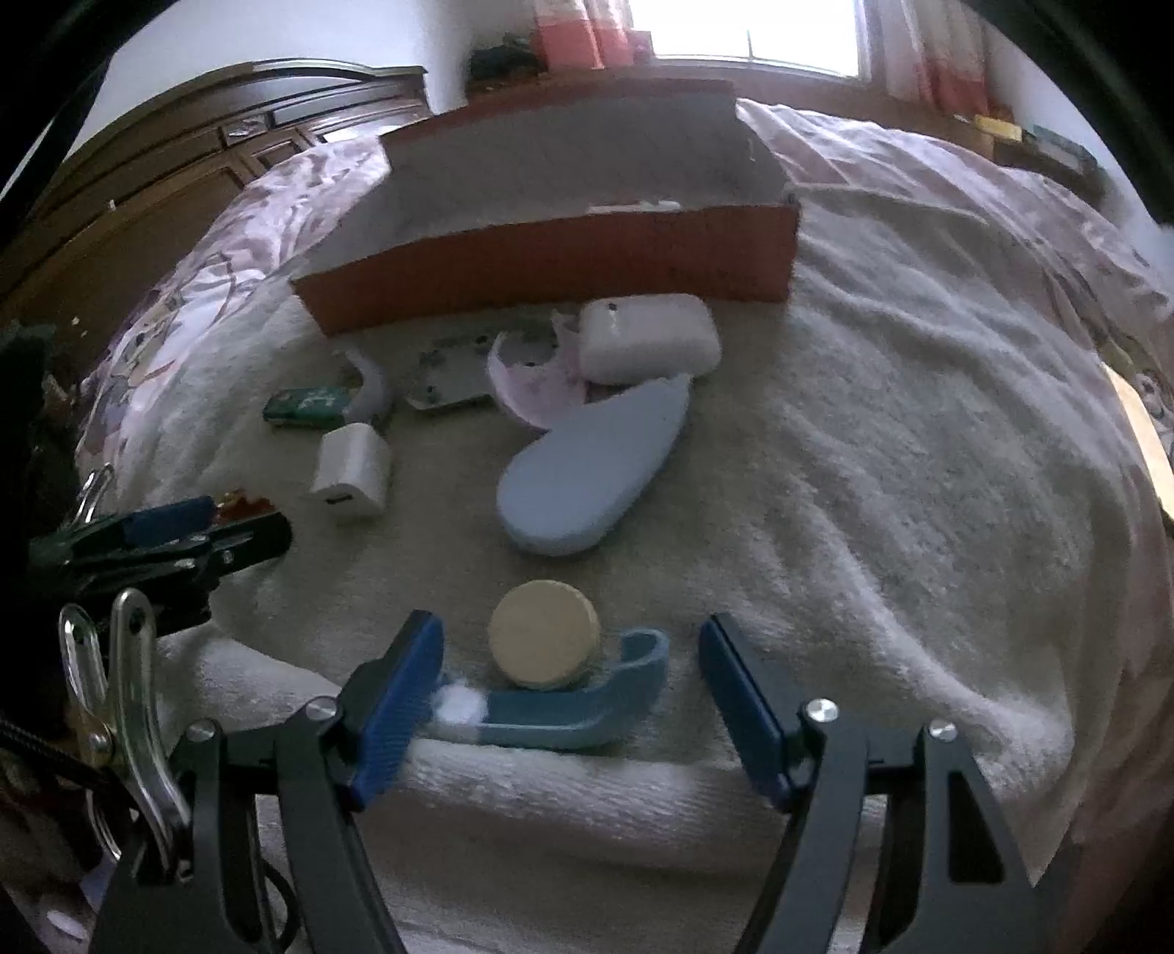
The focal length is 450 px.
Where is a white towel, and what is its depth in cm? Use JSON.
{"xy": [880, 478], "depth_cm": 13.2}
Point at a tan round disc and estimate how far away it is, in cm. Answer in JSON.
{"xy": [543, 643], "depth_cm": 12.0}
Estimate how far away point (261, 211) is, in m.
0.46
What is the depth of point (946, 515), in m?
0.12
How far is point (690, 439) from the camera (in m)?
0.15
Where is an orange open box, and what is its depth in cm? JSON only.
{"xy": [558, 261], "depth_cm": 18.8}
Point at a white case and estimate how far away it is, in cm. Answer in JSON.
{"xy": [649, 337], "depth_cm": 15.9}
